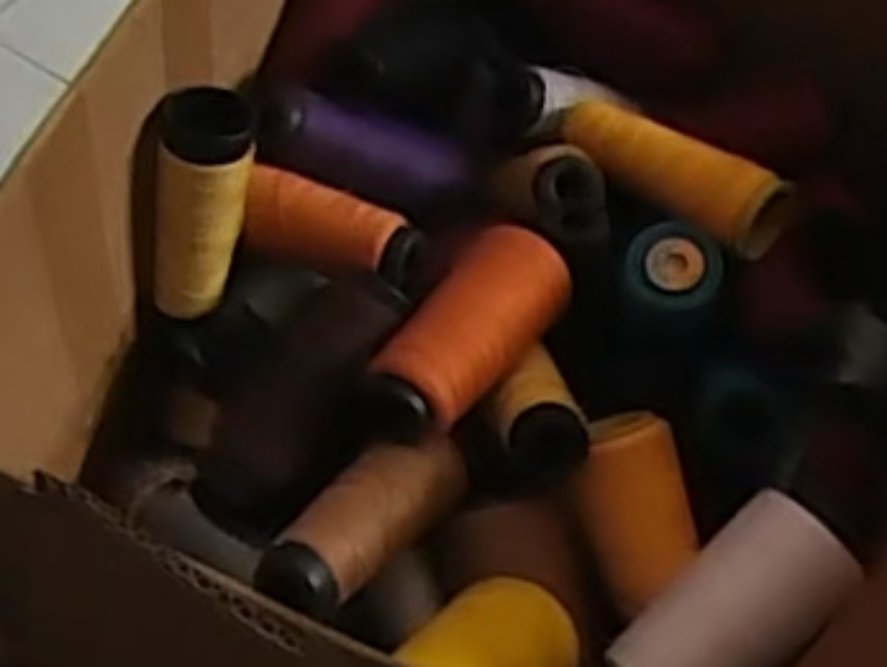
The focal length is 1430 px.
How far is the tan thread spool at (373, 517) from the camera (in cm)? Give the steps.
Edges: (282, 604), (451, 436)
True size ≈ 9.7 cm
Apparent size = √((451 − 282)² + (604 − 436)²) = 238 px
Depth = focal length × true size ÷ apparent size = 1430 × 9.7 ÷ 238 = 58.3 cm
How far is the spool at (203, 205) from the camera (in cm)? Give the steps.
Edges: (208, 87), (197, 320)
True size ≈ 10.4 cm
Apparent size = √((208 − 197)² + (320 − 87)²) = 233 px
Depth = focal length × true size ÷ apparent size = 1430 × 10.4 ÷ 233 = 63.8 cm
